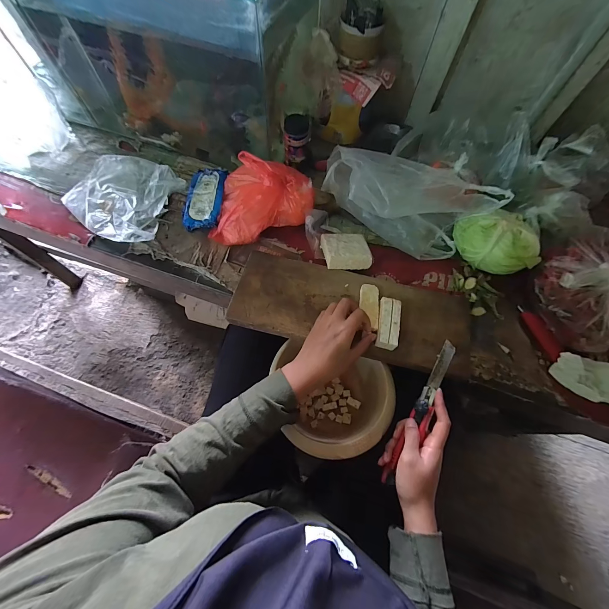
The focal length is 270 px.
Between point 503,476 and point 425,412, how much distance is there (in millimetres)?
886

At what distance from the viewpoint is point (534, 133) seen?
633 mm

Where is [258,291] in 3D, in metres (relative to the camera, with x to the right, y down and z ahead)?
(-0.083, -0.023, 0.491)

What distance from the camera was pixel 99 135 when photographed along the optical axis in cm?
69.4

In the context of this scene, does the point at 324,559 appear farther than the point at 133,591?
Yes

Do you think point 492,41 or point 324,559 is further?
point 492,41

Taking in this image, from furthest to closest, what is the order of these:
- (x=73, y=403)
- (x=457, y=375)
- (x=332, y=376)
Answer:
(x=73, y=403)
(x=457, y=375)
(x=332, y=376)

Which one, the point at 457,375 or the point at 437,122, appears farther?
the point at 437,122

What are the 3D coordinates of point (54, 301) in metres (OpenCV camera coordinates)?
(-1.141, -0.014, 1.237)

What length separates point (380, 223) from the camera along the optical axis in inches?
22.52

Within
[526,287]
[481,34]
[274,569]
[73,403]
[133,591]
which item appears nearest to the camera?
[133,591]

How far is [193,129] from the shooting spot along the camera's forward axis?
2.094ft

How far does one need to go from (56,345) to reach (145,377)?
42.1cm

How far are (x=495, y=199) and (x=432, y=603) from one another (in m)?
0.60

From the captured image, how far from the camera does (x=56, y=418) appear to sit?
2.125 ft

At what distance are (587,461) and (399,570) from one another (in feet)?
3.70

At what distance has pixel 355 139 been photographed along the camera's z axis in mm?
690

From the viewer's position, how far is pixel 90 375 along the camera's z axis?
109.7cm

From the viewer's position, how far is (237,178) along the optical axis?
552mm

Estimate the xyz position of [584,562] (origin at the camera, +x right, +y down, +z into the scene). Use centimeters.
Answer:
(88.7, 81.6, 85.9)

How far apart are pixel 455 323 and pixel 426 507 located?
283 mm

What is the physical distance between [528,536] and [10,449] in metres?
1.50

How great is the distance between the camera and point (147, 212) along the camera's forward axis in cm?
58.7
